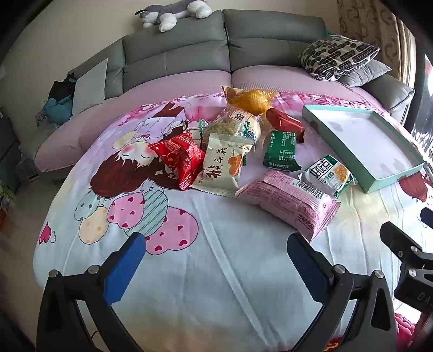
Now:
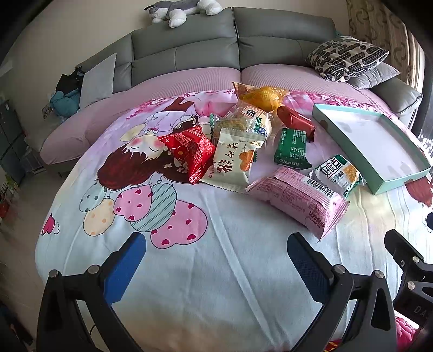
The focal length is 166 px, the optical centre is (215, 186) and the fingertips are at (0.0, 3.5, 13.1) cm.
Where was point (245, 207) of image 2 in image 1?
[235, 211]
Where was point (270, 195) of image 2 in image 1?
[259, 199]
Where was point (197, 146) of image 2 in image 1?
[186, 152]
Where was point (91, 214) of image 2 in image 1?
[86, 222]
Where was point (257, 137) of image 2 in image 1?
[245, 141]
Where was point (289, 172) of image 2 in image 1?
[278, 175]
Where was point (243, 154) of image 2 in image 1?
[232, 159]
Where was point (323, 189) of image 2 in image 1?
[312, 191]
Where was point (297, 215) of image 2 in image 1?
[286, 218]
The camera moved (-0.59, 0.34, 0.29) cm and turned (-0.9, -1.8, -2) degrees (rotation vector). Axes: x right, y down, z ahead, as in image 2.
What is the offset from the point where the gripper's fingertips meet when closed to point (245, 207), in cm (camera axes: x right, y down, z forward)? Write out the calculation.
Same point in image 1: (235, 211)
Lens distortion: small
With the camera's turn undone = (235, 211) rotated by (0.9, 1.8, 2) degrees = (239, 209)
Disparity in x = 239 - 245 = -6 px, too small to triangulate
Depth by eye ≈ 18.7 cm
Right of the camera = (x - centre x) · depth / focal length = (245 - 215) · 18.7 / 166 = 3.4 cm
Down from the camera = (y - centre y) · depth / focal length = (207 - 186) · 18.7 / 166 = 2.4 cm
Offset = (right, down, depth) - fingertips = (3.4, 2.4, 18.7) - (0.0, 3.5, 13.1) = (3.4, -1.1, 5.6) cm
Between the fingers? no
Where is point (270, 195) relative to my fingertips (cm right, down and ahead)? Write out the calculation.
Same point in image 1: (259, 199)
Lens distortion: small
With the camera's turn undone = (259, 199) rotated by (0.9, 1.8, 2) degrees = (264, 198)
Disparity in x = 264 - 270 = -6 px, too small to triangulate
Depth by eye ≈ 17.4 cm
Right of the camera ≈ 6.0 cm
Down from the camera ≈ 1.0 cm
Offset = (right, down, depth) - fingertips = (6.0, 1.0, 17.4) - (0.0, 3.5, 13.1) = (6.0, -2.5, 4.3) cm
Between the fingers? no
